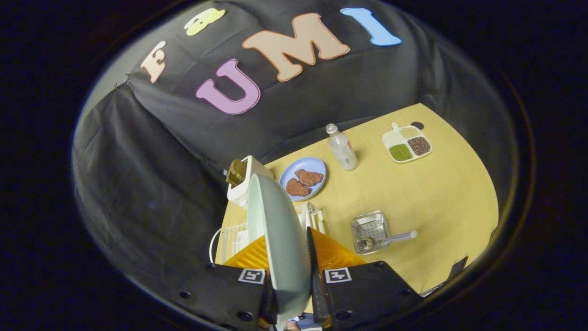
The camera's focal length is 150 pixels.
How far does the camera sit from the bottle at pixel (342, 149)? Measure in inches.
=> Roughly 16.5 inches from the viewpoint.
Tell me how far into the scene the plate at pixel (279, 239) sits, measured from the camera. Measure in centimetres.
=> Maybe 8.2 centimetres.
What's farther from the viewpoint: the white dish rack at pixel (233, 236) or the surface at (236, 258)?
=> The white dish rack at pixel (233, 236) is deeper.
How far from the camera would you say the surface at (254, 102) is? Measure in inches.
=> Roughly 25.8 inches from the viewpoint.
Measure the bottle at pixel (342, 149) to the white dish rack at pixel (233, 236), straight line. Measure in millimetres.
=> They're about 611 millimetres apart.
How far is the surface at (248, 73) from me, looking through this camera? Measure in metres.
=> Close to 0.529 metres.
